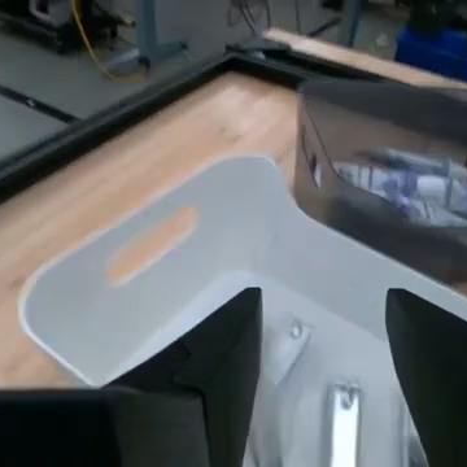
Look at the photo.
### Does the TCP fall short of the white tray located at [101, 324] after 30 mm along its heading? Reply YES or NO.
YES.

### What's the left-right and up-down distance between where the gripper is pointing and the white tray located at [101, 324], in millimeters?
90 mm to the left and 40 mm down, then it's aligned.

